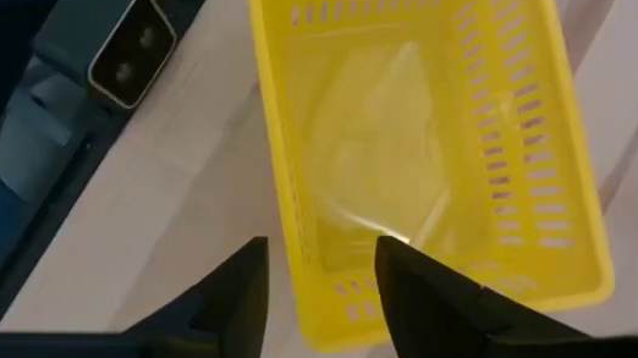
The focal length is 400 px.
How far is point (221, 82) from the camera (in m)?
0.200
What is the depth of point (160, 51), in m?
0.183
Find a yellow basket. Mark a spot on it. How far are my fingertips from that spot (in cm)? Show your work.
Where the fingertips would meet: at (321, 252), depth: about 10.9 cm
Yellow basket: at (424, 122), depth: about 19.8 cm
Forward = object depth - fingertip depth = 19.8 - 10.9 = 8.9 cm
Right of the fingertips: about 6.0 cm
Down from the fingertips: about -5.0 cm
Straight-line distance = sqrt(forward^2 + right^2 + down^2) = sqrt(8.9^2 + 6.0^2 + (-5.0)^2) = 11.8 cm
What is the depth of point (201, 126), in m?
0.198
